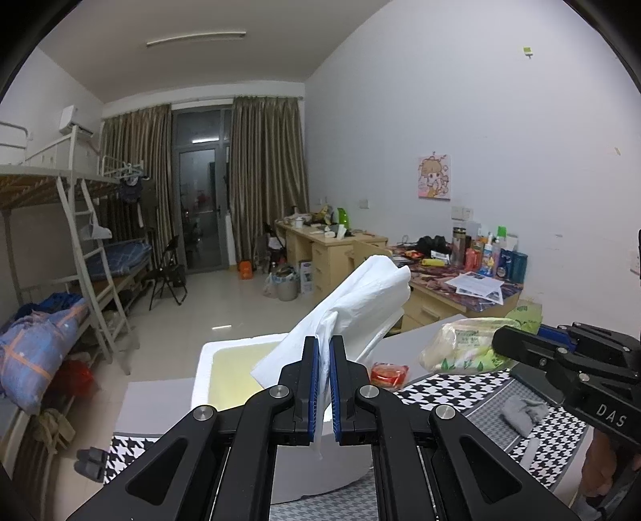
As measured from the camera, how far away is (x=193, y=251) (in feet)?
11.34

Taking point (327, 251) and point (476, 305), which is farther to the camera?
point (327, 251)

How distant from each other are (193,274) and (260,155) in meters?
2.09

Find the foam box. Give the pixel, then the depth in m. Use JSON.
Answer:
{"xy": [224, 353], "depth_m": 0.290}

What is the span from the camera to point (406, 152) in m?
1.61

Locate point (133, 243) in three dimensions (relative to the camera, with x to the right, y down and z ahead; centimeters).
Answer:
(-257.5, -48.3, 261.9)

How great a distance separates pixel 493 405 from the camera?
33.5cm

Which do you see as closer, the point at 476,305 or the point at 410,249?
the point at 476,305

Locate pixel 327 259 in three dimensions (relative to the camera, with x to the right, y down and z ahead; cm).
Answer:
(3.8, -15.2, 189.8)

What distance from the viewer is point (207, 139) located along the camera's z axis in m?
3.03

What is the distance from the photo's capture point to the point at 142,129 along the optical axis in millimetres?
2378

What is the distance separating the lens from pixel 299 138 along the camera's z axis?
3.39m

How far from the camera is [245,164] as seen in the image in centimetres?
321.4

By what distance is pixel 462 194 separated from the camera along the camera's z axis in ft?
4.09

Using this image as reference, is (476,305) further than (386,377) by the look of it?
Yes

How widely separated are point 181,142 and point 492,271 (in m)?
4.05

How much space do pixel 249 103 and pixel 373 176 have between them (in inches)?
97.67

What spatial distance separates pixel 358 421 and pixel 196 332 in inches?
87.58
